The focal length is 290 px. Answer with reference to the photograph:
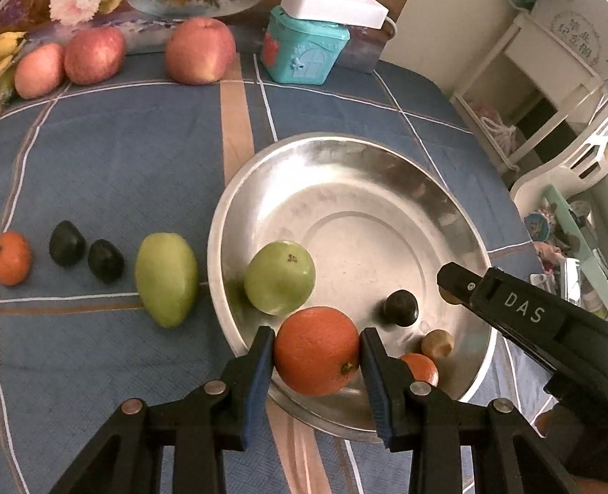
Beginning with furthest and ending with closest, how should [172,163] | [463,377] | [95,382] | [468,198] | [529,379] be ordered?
[468,198]
[529,379]
[172,163]
[463,377]
[95,382]

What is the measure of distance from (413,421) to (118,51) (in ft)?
1.208

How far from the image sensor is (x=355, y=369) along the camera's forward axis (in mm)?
104

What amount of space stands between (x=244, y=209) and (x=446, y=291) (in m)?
0.144

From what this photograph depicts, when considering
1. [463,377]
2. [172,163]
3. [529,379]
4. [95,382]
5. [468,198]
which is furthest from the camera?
[468,198]

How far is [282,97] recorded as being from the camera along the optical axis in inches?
10.57

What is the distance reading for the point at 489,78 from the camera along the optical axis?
0.451m

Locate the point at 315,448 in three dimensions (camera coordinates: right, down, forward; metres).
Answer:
(0.006, 0.122, 0.141)

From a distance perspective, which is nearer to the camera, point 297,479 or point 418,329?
point 297,479

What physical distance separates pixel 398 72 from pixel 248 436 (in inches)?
21.57

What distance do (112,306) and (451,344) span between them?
23.0 cm

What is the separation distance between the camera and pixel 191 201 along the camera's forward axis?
18.6cm

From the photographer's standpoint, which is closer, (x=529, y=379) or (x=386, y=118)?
(x=529, y=379)

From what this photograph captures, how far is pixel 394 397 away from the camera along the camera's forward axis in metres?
0.068

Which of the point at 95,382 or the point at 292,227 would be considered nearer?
the point at 95,382

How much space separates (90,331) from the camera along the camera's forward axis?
12.9 cm

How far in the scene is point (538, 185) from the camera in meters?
0.360

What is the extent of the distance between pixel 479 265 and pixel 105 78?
424 mm

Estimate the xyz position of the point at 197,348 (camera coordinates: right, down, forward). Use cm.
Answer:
(-6.2, 5.8, 14.8)

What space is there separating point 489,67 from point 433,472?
67.5 cm

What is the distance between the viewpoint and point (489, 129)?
0.433 metres

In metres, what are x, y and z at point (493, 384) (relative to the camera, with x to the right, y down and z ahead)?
(0.177, 0.128, 0.199)

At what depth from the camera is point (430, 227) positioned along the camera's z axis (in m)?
0.246
